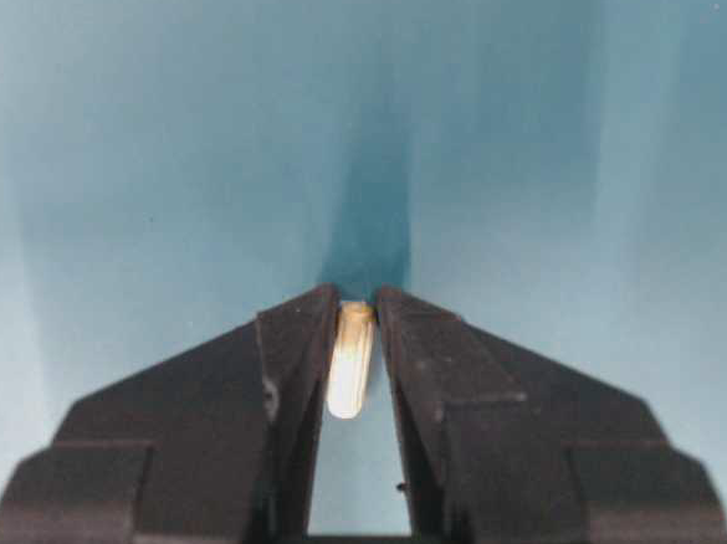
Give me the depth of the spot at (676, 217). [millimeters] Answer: It's roughly 157mm from the lens.
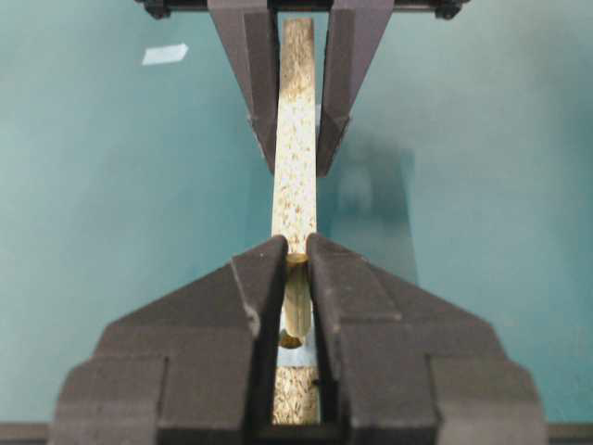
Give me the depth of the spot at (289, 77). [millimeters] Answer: It's roughly 268mm from the lens.
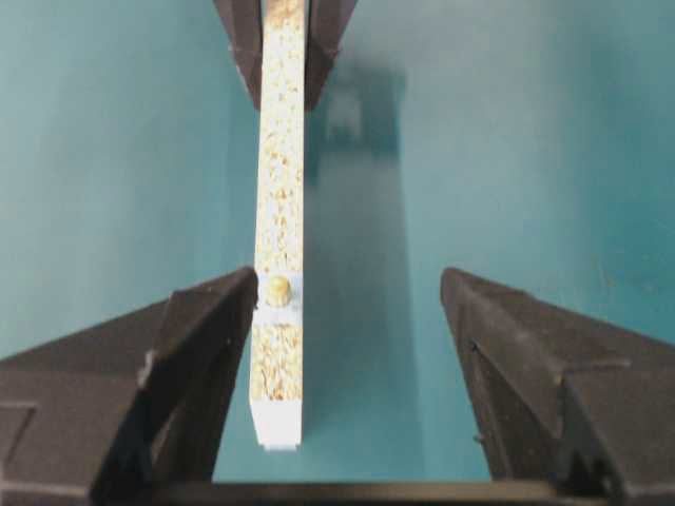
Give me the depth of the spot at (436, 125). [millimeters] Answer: It's roughly 312mm from the lens.
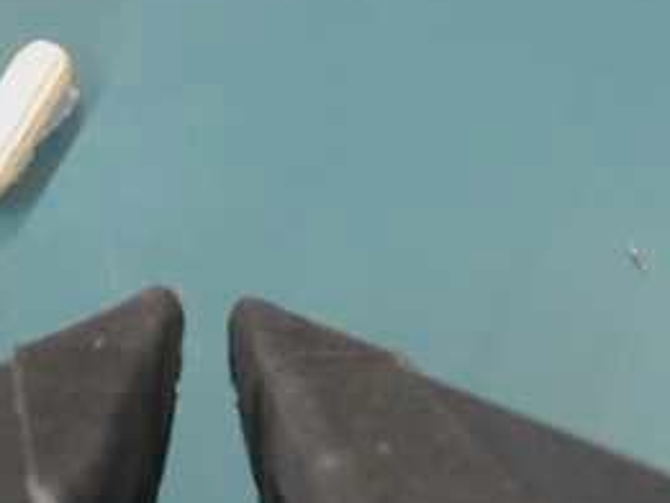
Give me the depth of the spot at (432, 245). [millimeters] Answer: It's roughly 216mm from the lens.
